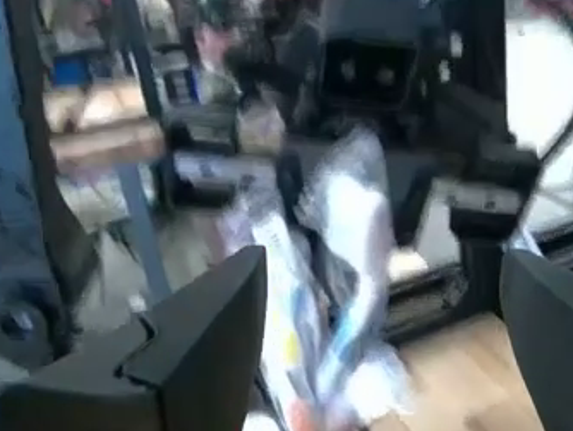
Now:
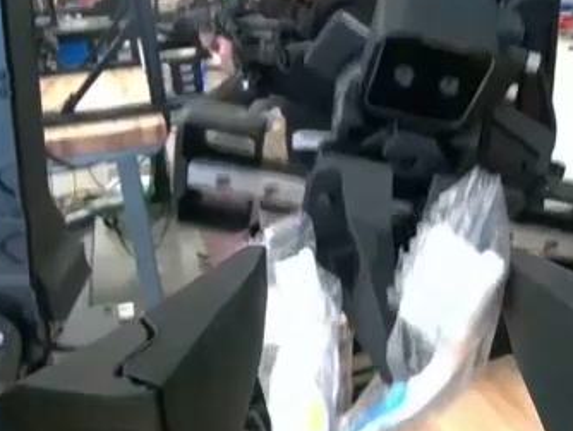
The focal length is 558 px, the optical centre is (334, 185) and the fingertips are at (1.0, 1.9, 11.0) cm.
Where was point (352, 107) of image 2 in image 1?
[309, 99]
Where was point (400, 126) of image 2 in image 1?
[349, 112]
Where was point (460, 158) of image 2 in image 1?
[406, 135]
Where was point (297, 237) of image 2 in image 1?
[270, 208]
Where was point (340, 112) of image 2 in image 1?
[301, 104]
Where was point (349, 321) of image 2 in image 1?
[318, 279]
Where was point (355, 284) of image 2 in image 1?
[320, 246]
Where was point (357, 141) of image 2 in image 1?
[315, 127]
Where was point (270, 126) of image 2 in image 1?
[245, 120]
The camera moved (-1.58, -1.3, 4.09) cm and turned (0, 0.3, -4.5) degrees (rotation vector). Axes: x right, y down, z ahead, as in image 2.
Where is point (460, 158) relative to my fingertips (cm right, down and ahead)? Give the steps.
Match in image 1: (406, 135)
Lens distortion: small
With the camera's turn undone = (406, 135) rotated by (0, -0.3, 4.5) degrees = (407, 141)
Shift in x = 407 − 460 = -53 px
Pixels from centre = 407 − 334 = 73 px
Depth = (focal length × move right − pixels from centre × move ahead) ÷ shift = (558 × (-1.58) − 73 × 4.09) ÷ (-53) = (-881.64 − 298.57) ÷ (-53) = -1180.21 ÷ (-53) = 22.3 cm
Right of the camera = (x − centre x) × depth ÷ focal length = (460 − 334) × 22.3 ÷ 558 = 5.0 cm
Down from the camera = (y − centre y) × depth ÷ focal length = (158 − 185) × 22.3 ÷ 558 = -1.1 cm
Offset = (right, down, depth) − fingertips = (5.0, -1.1, 22.3) − (1.0, 1.9, 11.0) = (4.0, -3.0, 11.3) cm
Between the fingers? no
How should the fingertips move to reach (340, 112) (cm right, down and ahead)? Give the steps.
Match in image 1: (301, 104)
Lens distortion: small
With the camera's turn undone = (301, 104) rotated by (0, -0.3, 4.5) degrees = (305, 102)
Shift in x = 305 − 340 = -35 px
Pixels from centre = 305 − 334 = -29 px
Depth = (focal length × move right − pixels from centre × move ahead) ÷ shift = (558 × (-1.58) − (-29) × 4.09) ÷ (-35) = (-881.64 − (-118.61)) ÷ (-35) = -763.03 ÷ (-35) = 21.8 cm
Right of the camera = (x − centre x) × depth ÷ focal length = (340 − 334) × 21.8 ÷ 558 = 0.2 cm
Down from the camera = (y − centre y) × depth ÷ focal length = (112 − 185) × 21.8 ÷ 558 = -2.9 cm
Offset = (right, down, depth) − fingertips = (0.2, -2.9, 21.8) − (1.0, 1.9, 11.0) = (-0.8, -4.8, 10.8) cm
Between the fingers? no
